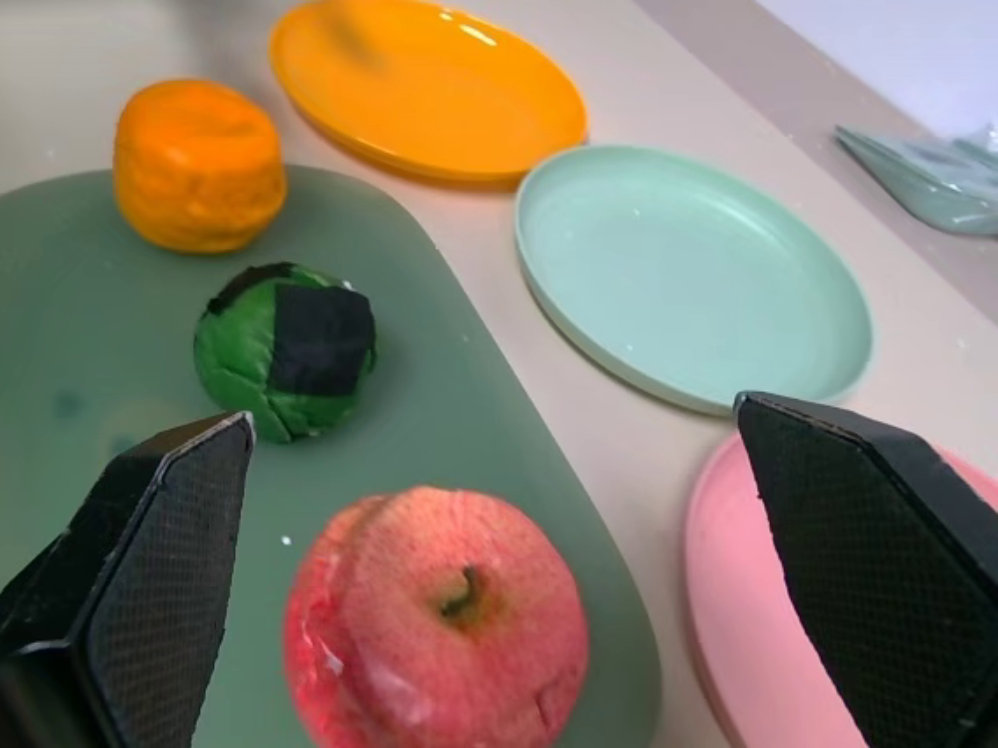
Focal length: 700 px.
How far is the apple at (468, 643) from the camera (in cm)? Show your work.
Physical size ≈ 7.6 cm
Edges: (285, 643), (587, 643)
Size in the image = 587 − 285 = 302 px
Depth = focal length × physical size ÷ size in the image = 700 × 7.6 ÷ 302 = 17.6 cm
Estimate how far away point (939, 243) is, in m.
0.482
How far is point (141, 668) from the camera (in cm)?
6.4
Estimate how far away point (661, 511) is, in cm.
28.0
